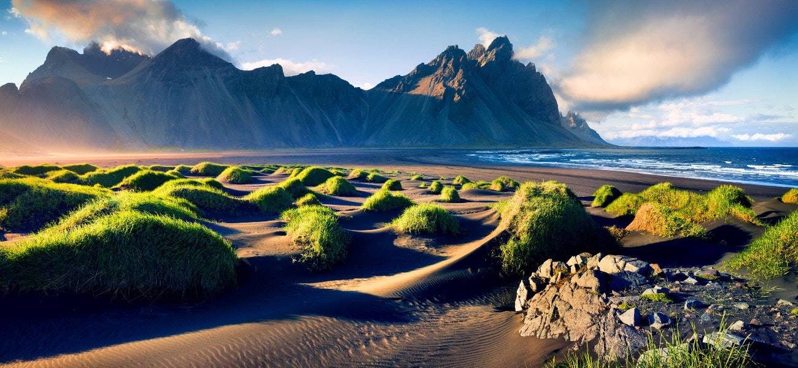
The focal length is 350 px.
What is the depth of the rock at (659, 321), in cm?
423.4
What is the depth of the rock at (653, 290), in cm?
508.2
